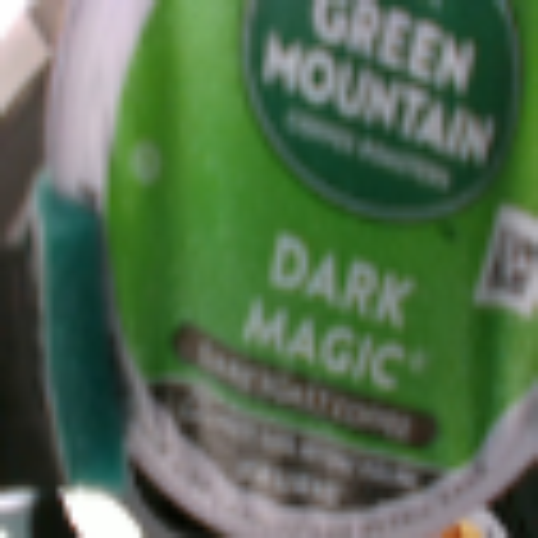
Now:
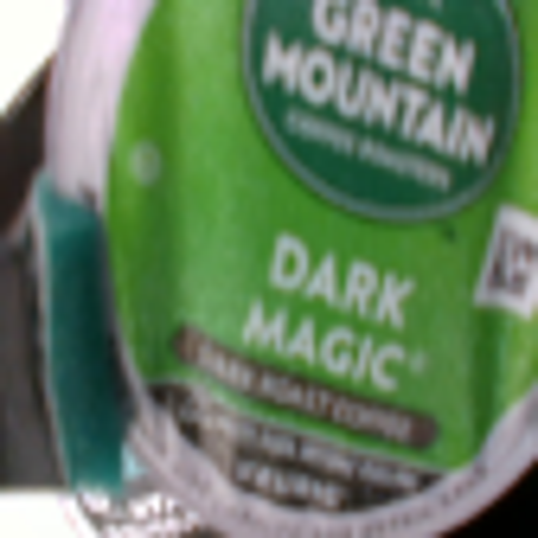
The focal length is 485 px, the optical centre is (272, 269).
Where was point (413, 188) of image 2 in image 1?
moved
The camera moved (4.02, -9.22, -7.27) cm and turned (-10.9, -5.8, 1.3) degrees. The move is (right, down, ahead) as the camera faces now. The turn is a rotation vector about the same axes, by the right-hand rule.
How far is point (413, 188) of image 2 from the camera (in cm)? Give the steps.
In image 1: it moved, so can't triangulate
Estimated depth ≈ 20.1 cm
